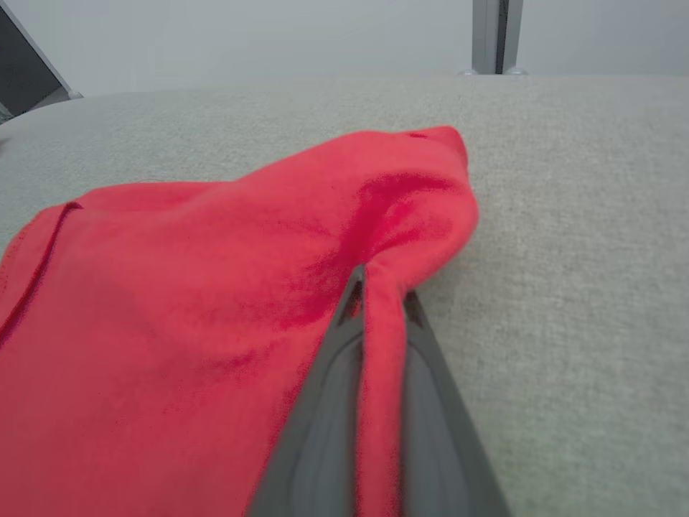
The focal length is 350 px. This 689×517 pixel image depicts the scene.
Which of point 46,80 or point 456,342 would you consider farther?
point 46,80

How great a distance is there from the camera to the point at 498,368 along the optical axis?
0.106 m

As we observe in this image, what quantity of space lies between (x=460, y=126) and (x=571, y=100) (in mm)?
76

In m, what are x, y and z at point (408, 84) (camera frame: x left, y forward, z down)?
(-0.049, 0.262, -0.134)

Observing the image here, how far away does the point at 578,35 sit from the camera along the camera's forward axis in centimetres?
41.2

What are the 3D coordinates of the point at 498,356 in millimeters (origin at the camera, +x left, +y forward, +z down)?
(-49, 108, 32)

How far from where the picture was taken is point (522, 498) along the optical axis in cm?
8.5

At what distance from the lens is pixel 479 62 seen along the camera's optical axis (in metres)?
0.489

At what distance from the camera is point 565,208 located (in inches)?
5.48

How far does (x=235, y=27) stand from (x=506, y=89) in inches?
21.87

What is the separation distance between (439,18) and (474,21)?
4.8cm

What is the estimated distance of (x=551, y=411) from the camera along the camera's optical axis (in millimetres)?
95

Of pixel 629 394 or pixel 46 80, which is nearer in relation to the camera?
pixel 629 394

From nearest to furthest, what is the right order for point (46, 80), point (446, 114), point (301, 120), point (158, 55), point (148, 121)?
point (446, 114) → point (301, 120) → point (148, 121) → point (158, 55) → point (46, 80)

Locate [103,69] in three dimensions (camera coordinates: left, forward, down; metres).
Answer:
(0.538, 0.811, -0.424)

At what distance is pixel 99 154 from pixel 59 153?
0.192ft

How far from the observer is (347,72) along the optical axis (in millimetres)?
581

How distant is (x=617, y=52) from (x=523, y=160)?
1.376ft

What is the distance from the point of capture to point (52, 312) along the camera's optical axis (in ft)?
0.434

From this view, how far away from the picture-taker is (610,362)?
3.86 inches

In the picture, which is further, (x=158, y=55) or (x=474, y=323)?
(x=158, y=55)

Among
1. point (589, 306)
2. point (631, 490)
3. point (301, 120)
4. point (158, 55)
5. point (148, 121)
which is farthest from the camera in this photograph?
point (158, 55)

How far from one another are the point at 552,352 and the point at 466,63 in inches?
20.38
